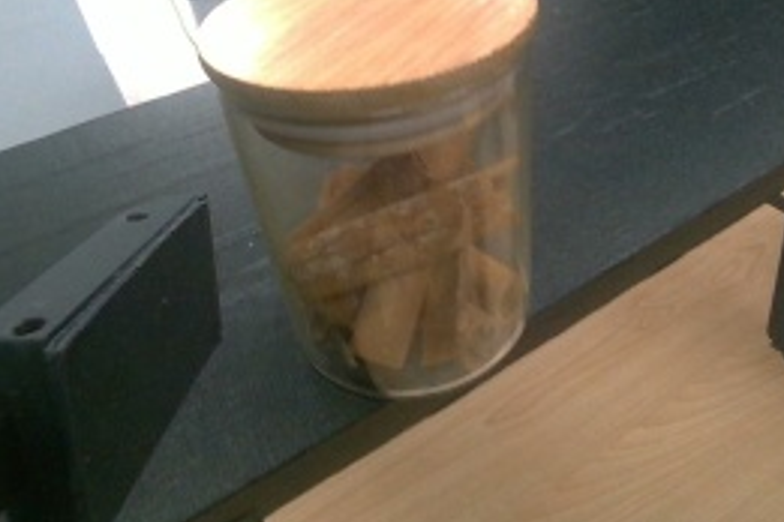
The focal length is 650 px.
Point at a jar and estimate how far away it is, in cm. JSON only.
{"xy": [379, 175], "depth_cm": 11.6}
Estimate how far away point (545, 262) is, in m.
0.19
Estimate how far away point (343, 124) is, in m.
0.11
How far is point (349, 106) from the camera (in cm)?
10.6
